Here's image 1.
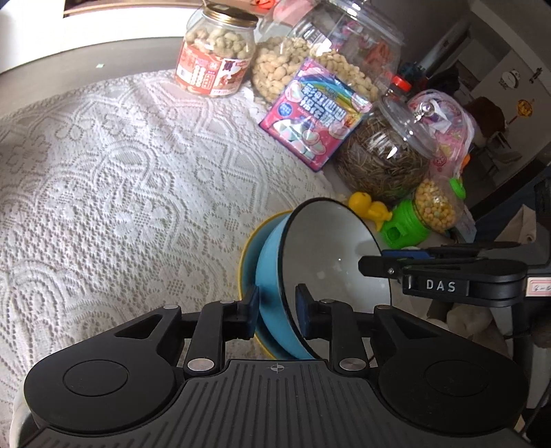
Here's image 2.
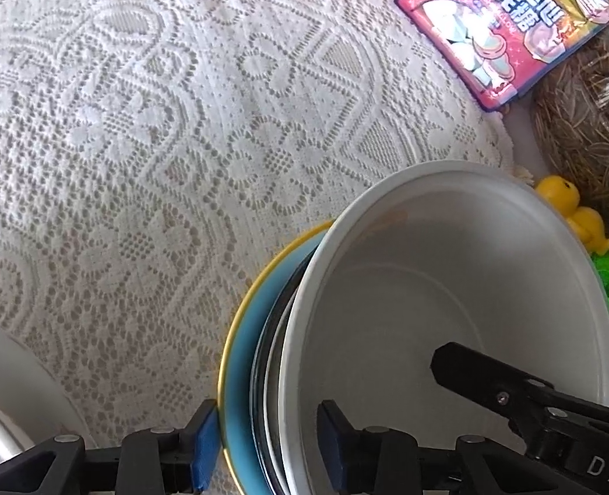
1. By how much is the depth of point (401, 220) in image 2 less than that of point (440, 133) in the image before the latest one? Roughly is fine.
233 millimetres.
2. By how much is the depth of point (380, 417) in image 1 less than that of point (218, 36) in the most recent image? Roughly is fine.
224 millimetres.
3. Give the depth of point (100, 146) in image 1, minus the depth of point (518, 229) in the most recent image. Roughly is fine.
100 millimetres.
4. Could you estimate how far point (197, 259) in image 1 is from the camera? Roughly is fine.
243 millimetres.
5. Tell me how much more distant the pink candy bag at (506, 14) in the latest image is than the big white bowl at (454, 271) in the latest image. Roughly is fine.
99 millimetres.
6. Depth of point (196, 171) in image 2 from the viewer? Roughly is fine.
237 millimetres.
